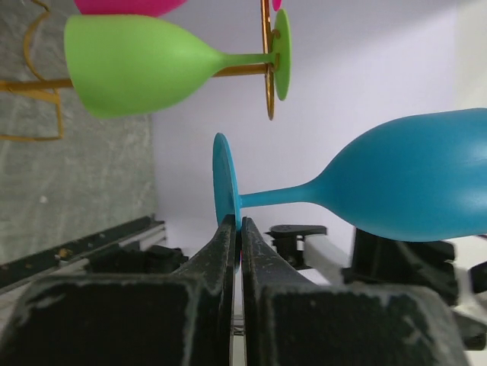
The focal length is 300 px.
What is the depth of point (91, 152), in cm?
54.7
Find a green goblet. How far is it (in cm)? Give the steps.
Location: (134, 64)
Edges: (67, 67), (290, 60)
Apparent span = √((290 - 67)² + (67 - 60)²) = 223 px
True span ≈ 16.9 cm
Distance from the camera = focal length × true span / apparent span = 300 × 16.9 / 223 = 22.7 cm
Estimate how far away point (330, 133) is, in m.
0.848
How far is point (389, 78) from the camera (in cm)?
82.4
